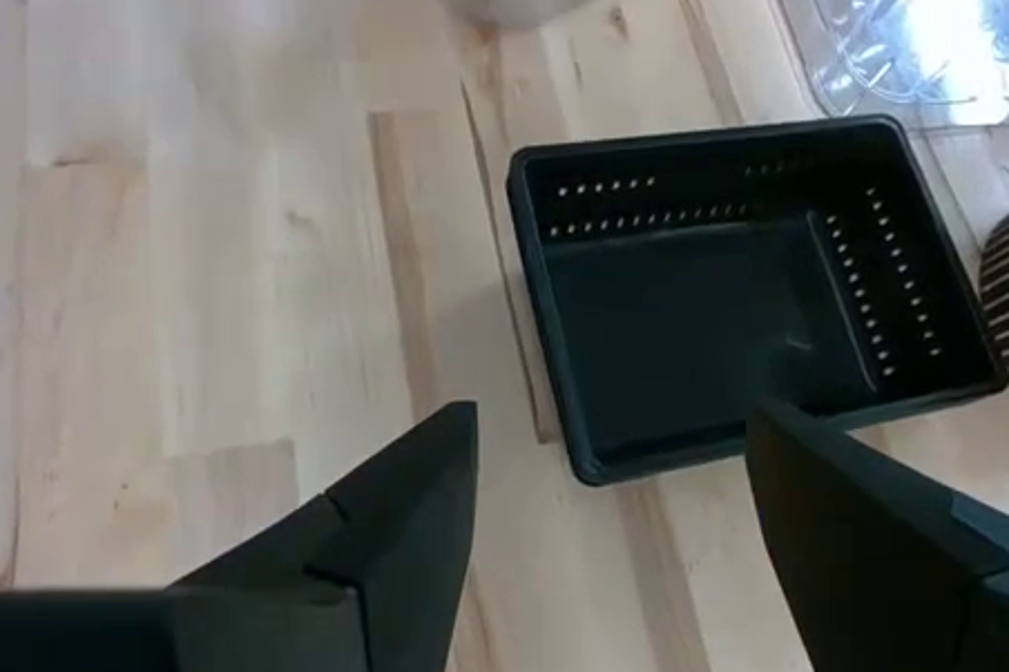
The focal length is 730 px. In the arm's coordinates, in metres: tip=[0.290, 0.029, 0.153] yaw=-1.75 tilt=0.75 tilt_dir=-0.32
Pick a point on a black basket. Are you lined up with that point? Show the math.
Black basket: pixel (748, 286)
Going straight down, the gripper lands at: (531, 540)
Error right in the picture ≈ 0.087 m
Error up in the picture ≈ 0.100 m
Picture right, in the arm's axes = (cos(yaw), sin(yaw)) = (cos(-1.75), sin(-1.75)) = (-0.178, -0.984)
Picture up, in the arm's axes = (-sin(yaw), cos(yaw)) = (0.984, -0.178)
Move = error right × picture right + error up × picture up = 0.087 × (-0.178, -0.984) + 0.100 × (0.984, -0.178) = (0.083, -0.103) m
New position = tip + move = (0.290, 0.029) + (0.083, -0.103) = (0.373, -0.074) m
Distance to move = √(0.083² + (-0.103)²) = 0.132 m
Lined up (within 0.02 m)? 0.132 ≥ 0.02, so no
